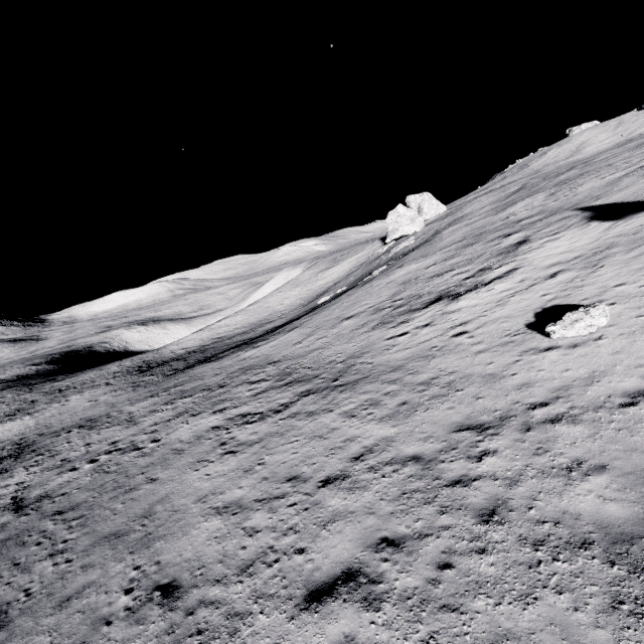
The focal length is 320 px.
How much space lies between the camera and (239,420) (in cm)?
1627

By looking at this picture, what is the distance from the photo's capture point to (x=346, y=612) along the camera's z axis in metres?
6.18

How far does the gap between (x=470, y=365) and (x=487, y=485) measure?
18.0 feet

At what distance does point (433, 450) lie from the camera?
9188mm

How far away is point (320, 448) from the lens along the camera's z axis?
11.4 meters

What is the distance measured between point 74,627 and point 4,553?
24.3 feet

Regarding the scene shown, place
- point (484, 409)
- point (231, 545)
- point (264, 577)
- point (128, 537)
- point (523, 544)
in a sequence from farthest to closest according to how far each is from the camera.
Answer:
point (128, 537) > point (484, 409) > point (231, 545) > point (264, 577) > point (523, 544)

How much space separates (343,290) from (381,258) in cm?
1308

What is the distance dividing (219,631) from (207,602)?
0.90m

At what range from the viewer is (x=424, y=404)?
11305mm

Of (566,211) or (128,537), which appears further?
(566,211)

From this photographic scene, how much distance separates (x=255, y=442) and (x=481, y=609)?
986 centimetres

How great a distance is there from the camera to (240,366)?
26.4m

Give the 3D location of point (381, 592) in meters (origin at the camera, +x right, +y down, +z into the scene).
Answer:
(1.16, 5.25, 6.26)

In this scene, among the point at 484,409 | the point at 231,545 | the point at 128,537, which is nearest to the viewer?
the point at 231,545

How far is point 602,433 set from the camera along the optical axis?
295 inches

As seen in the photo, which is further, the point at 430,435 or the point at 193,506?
the point at 193,506

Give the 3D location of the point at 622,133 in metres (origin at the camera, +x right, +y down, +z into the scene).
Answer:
(65.82, -41.35, 70.56)

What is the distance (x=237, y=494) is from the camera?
10.8m

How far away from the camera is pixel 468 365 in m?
12.3

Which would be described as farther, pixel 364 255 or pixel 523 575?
pixel 364 255

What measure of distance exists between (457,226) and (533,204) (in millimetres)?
9734

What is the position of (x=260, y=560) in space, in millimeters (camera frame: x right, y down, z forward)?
(-1539, 5943, 8008)
